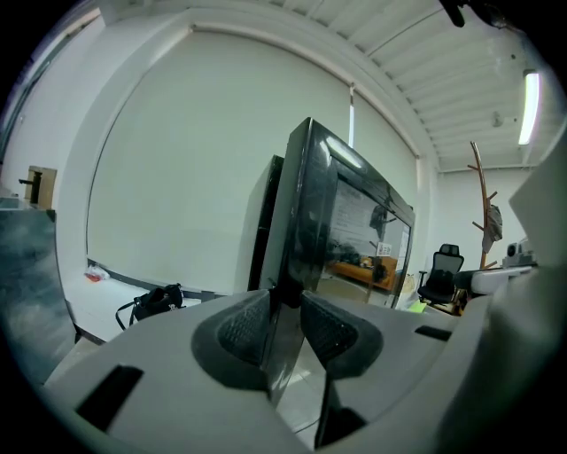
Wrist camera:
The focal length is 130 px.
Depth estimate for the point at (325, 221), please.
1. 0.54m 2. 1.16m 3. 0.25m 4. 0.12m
4. 0.12m
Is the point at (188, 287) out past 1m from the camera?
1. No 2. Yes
1. No
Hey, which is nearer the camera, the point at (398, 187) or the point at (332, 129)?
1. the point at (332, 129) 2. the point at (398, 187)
1. the point at (332, 129)
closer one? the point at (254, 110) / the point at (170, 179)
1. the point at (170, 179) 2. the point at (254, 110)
1. the point at (170, 179)
